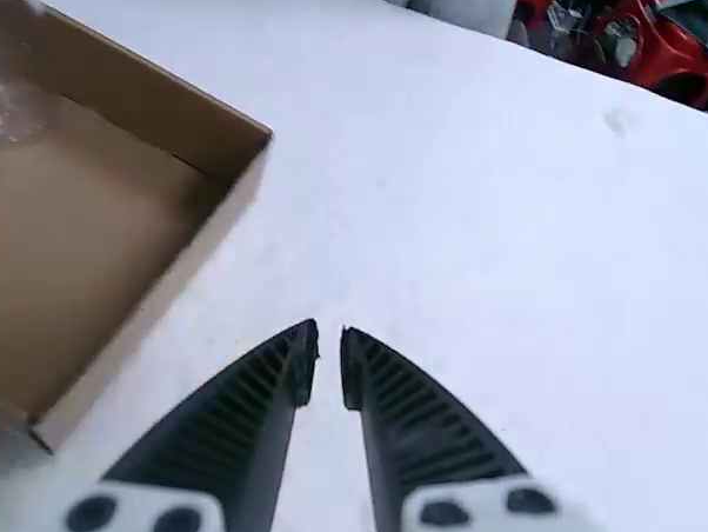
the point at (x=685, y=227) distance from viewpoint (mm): 410
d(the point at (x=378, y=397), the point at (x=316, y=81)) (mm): 299
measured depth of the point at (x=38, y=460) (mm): 207
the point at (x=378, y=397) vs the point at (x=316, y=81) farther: point at (x=316, y=81)
